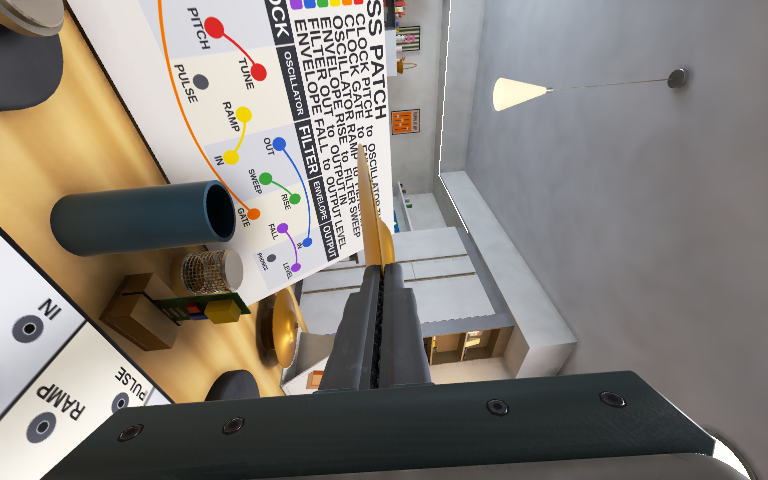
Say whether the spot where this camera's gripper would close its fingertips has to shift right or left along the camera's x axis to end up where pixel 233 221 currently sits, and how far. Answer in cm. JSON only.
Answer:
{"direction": "left", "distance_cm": 12.9}

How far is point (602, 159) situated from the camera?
2363 millimetres

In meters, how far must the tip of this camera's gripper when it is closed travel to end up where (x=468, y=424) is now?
0.147

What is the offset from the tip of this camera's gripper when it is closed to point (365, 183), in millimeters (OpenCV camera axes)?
(-19, -84, 88)

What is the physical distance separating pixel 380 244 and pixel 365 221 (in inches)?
6.45

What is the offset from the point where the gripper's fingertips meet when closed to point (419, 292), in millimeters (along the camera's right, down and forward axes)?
(425, 601, 3365)

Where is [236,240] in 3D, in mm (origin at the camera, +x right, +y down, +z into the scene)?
(-201, 1, 407)

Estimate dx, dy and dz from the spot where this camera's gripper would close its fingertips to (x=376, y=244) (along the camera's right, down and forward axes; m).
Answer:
(-0.009, -0.023, 0.110)

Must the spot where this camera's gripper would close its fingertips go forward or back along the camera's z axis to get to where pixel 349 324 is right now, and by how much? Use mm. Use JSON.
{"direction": "back", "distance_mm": 80}

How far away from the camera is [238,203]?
1.261 ft

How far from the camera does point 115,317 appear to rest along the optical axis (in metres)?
0.234

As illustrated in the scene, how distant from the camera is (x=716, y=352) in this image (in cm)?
170.0

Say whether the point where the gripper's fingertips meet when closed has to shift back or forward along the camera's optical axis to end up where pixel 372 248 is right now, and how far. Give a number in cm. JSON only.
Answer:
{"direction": "forward", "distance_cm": 12.9}

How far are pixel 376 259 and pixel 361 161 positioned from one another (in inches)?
4.12

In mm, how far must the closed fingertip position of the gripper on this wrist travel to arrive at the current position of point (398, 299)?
62

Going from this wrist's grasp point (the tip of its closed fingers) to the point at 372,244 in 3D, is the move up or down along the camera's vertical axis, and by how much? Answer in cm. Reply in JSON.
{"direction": "up", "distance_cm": 2.3}

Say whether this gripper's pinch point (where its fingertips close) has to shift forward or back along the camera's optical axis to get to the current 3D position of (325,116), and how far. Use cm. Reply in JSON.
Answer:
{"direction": "forward", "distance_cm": 18.9}

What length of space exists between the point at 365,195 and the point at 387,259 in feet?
0.301

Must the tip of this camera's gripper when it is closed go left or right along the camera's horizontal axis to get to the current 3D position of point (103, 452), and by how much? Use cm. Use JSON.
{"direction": "left", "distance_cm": 6.0}

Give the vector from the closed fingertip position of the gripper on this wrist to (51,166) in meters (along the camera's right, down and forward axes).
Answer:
(-0.237, -0.080, 0.005)
